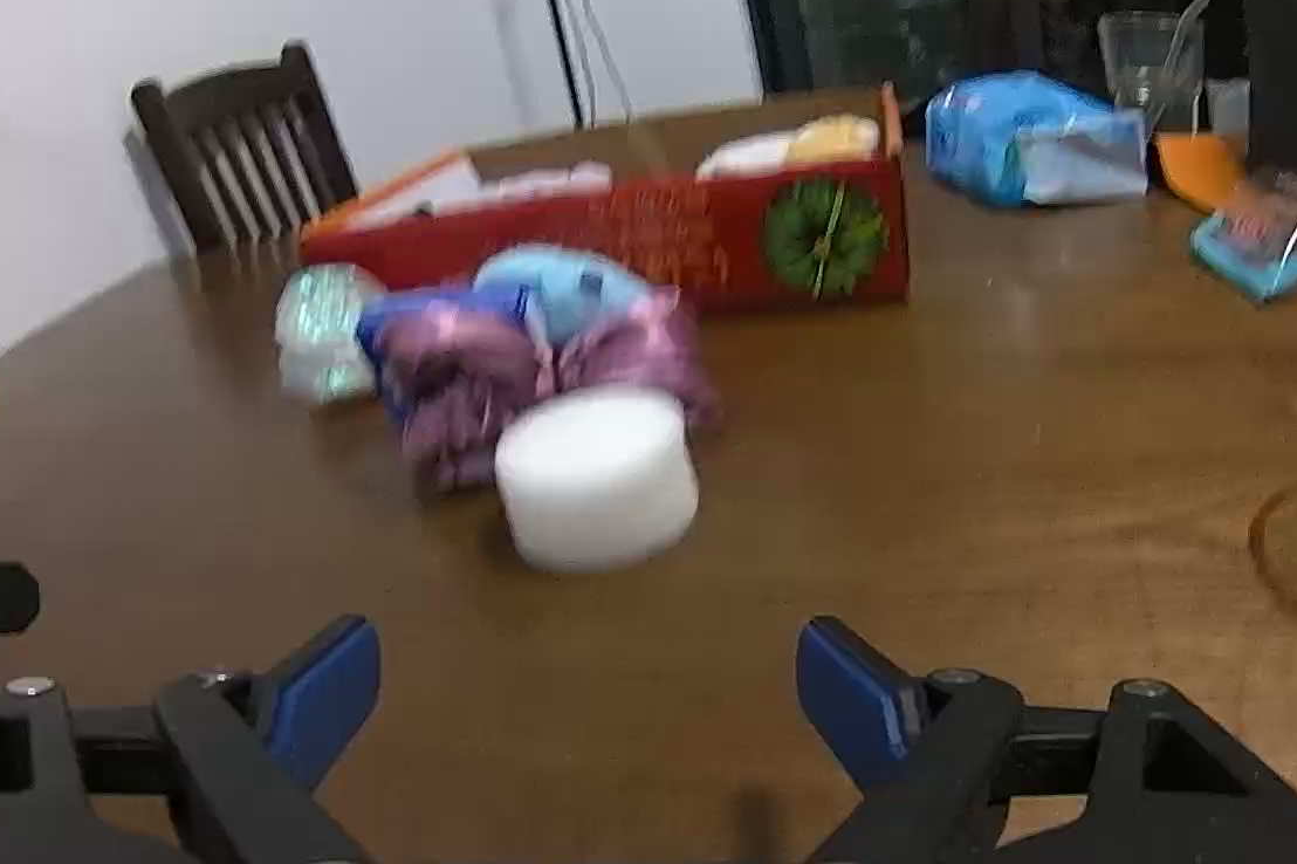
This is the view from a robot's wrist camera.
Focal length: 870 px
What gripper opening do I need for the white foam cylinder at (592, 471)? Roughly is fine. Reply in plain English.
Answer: That'd be about 58 mm.
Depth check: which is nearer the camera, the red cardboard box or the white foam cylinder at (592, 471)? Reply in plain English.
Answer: The closer one is the white foam cylinder.
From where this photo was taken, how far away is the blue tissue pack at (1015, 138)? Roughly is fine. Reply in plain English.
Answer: Depth: 460 mm.
